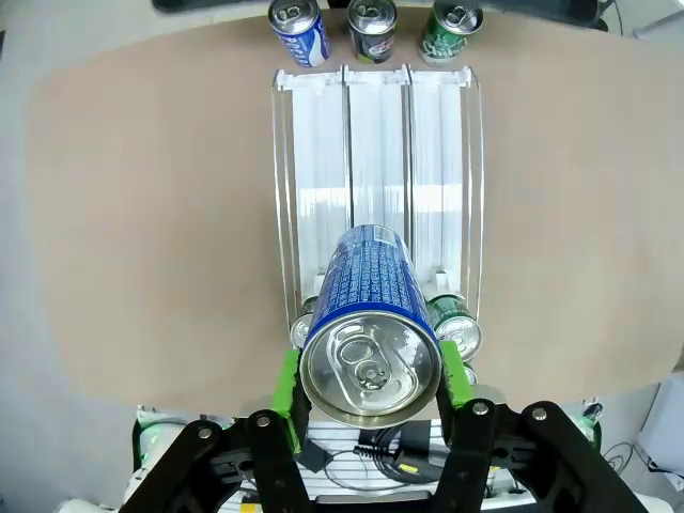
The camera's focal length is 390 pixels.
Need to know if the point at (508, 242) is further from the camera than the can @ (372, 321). Yep
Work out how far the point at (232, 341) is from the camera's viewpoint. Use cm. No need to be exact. 55 centimeters
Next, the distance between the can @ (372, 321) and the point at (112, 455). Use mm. 2513 millimeters
